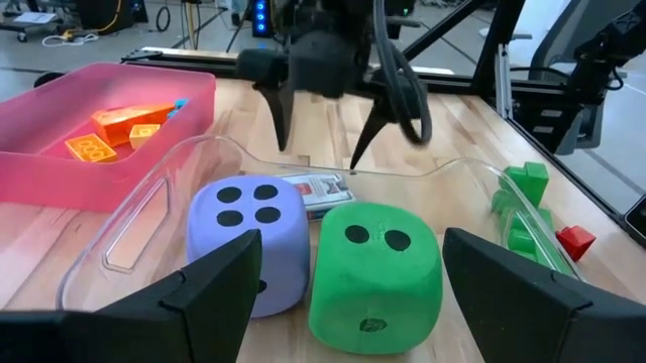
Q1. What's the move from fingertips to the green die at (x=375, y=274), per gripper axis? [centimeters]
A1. right: 1.8 centimetres; down: 5.7 centimetres; forward: 6.3 centimetres

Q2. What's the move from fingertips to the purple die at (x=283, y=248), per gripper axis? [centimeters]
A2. left: 3.9 centimetres; down: 5.8 centimetres; forward: 9.3 centimetres

